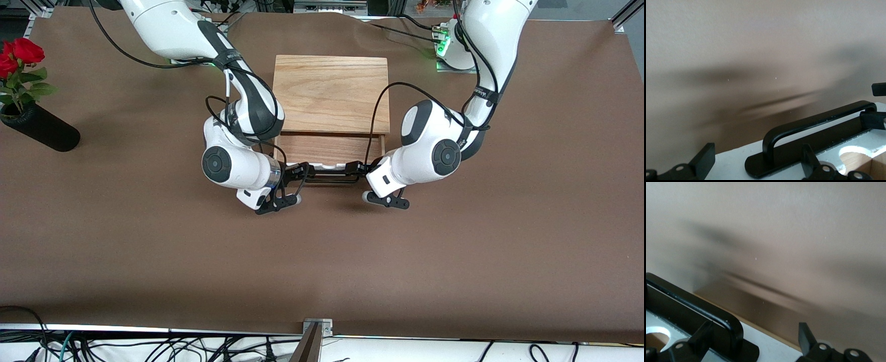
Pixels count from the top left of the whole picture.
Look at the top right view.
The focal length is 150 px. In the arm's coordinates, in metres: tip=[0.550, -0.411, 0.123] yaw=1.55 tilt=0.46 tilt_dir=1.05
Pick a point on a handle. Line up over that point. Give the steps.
Handle: pixel (814, 120)
Spot straight below the gripper: (758, 146)
Error right in the picture ≈ 0.065 m
Error up in the picture ≈ 0.025 m
Picture right, in the arm's axes = (cos(yaw), sin(yaw)) = (cos(1.55), sin(1.55)) = (0.021, 1.000)
Picture up, in the arm's axes = (-sin(yaw), cos(yaw)) = (-1.000, 0.021)
Move = error right · picture right + error up · picture up = 0.065 · (0.021, 1.000) + 0.025 · (-1.000, 0.021) = (-0.024, 0.066) m
New position = tip + move = (0.550, -0.411) + (-0.024, 0.066) = (0.526, -0.345) m
Distance to move = √((-0.024)² + 0.066²) = 0.070 m
Lined up before moving (within 0.02 m)? 0.070 ≥ 0.02, so no
